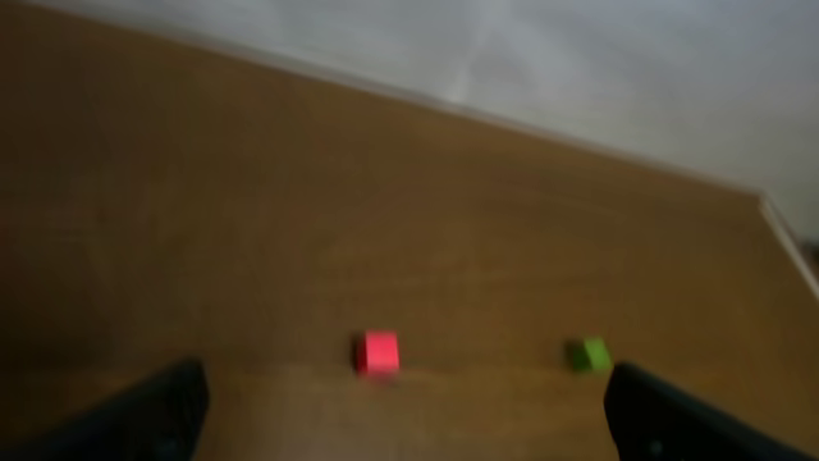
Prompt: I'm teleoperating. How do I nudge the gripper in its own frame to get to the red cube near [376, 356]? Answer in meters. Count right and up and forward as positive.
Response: -0.030, -0.158, 0.174

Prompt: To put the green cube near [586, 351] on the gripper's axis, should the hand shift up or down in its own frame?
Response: down

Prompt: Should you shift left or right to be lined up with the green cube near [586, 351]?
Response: right

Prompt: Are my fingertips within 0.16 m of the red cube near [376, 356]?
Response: Nope

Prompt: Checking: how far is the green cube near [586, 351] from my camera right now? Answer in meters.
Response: 0.410

